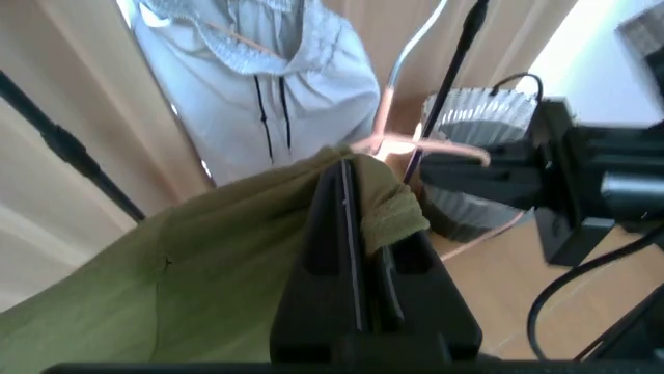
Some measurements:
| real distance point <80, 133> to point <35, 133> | 10 cm |
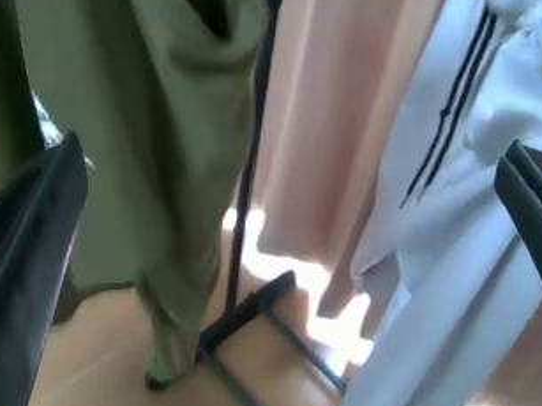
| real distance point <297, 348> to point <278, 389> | 9 cm |
